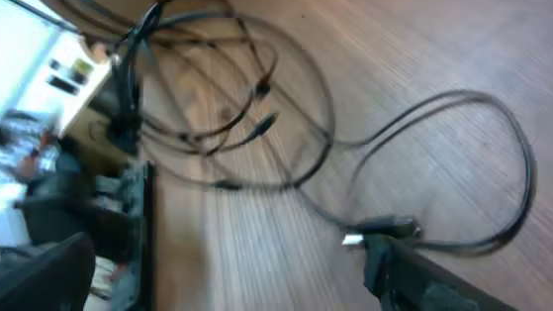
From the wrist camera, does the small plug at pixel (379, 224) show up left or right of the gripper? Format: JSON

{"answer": "right"}

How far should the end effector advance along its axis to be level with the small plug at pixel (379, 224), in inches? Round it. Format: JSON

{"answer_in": 5}

